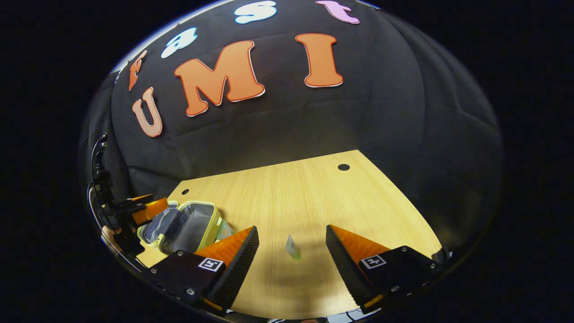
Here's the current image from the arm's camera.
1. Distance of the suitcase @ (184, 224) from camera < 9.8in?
No.
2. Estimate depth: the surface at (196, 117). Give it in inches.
Estimated at 19.9in.
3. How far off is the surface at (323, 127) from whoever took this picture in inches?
Approximately 23.4in.
